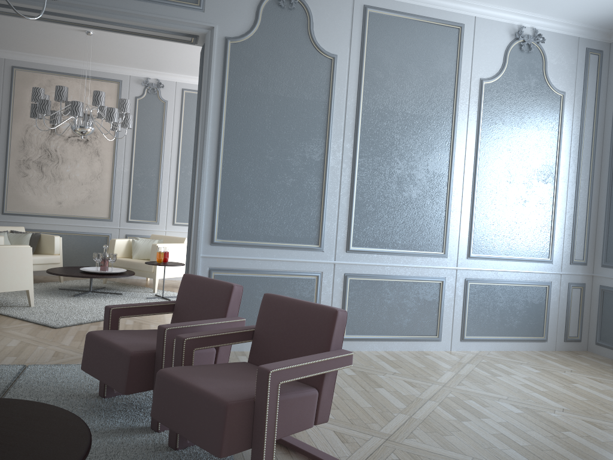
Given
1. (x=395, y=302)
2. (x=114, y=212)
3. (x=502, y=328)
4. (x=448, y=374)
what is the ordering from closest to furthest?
1. (x=448, y=374)
2. (x=395, y=302)
3. (x=502, y=328)
4. (x=114, y=212)

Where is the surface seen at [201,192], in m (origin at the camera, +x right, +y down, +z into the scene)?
(-0.72, -0.19, 3.66)

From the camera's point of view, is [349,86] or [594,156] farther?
[594,156]

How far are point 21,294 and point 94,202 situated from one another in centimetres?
189

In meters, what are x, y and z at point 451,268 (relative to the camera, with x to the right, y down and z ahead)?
(1.14, 0.38, 4.20)

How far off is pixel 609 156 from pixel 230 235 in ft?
10.7

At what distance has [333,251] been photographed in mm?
3933

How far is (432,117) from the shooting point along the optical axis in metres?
4.12

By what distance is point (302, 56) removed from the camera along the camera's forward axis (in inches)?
151

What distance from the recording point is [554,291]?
4478 mm

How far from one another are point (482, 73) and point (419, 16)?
68 centimetres

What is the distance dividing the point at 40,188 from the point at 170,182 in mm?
1596

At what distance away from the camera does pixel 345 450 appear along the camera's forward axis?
2264 millimetres

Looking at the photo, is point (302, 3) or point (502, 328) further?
point (502, 328)

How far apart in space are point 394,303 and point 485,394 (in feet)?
3.48

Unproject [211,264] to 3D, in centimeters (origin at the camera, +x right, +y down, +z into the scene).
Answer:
(-66, 30, 368)

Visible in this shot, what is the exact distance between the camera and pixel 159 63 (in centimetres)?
658

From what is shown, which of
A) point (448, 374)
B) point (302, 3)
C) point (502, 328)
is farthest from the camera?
point (502, 328)

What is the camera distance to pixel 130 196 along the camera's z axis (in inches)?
275

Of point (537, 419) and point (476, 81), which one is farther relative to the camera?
point (476, 81)

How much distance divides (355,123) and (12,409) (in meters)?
2.87

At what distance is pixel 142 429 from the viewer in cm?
230

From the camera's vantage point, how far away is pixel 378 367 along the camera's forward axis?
360 cm
